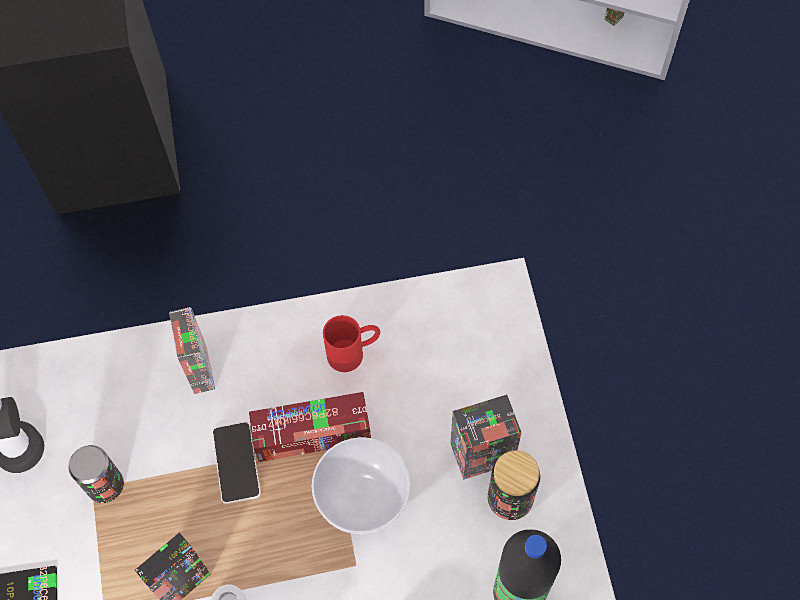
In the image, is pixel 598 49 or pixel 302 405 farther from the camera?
pixel 598 49

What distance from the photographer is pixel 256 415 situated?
2.031 metres

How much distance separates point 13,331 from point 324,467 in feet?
4.835

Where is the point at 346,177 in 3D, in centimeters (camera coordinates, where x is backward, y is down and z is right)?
(-336.1, -34.7, -15.2)

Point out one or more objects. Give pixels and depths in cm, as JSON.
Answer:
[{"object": "box", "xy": [173, 570], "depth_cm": 183.5}]

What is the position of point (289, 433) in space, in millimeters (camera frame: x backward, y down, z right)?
(-2016, 227, -188)

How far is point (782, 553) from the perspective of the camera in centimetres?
287.7

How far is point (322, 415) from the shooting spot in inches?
79.91

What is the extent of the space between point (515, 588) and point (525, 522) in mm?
257

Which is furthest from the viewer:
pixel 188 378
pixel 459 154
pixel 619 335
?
pixel 459 154

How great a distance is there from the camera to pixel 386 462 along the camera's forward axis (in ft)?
6.687

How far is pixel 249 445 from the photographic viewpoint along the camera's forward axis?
2.076m

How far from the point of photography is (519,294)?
220.5cm

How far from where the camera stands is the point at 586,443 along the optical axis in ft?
9.862

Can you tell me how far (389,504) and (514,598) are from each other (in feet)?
0.979

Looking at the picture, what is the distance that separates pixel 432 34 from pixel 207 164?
2.597 ft

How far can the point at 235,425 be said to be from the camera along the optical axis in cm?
209.2
